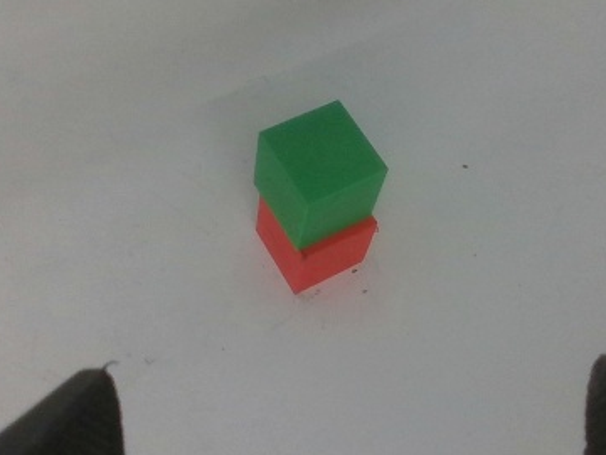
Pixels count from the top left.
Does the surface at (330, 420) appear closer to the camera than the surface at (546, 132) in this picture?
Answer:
Yes
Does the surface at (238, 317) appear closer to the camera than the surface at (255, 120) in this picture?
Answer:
Yes
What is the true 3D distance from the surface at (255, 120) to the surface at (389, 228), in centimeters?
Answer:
Roughly 11.9 cm
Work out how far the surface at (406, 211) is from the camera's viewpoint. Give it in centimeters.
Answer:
Roughly 49.0 cm
